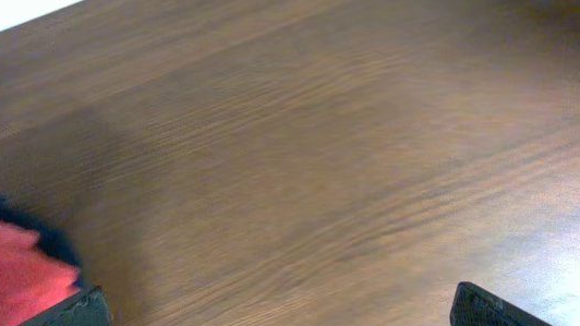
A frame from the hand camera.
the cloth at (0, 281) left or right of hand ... left
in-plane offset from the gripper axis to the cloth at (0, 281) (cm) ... left by 20.2, then down by 10.4
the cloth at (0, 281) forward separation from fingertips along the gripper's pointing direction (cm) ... 12.1
